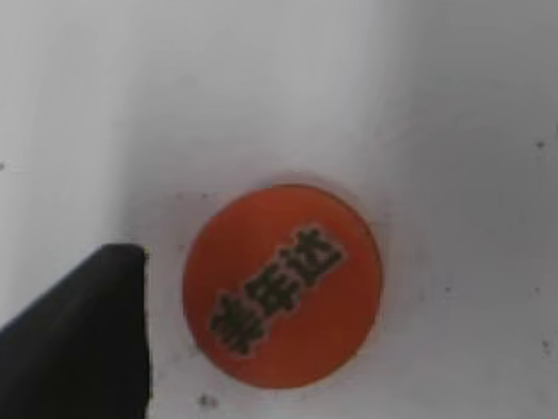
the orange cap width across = 3 centimetres
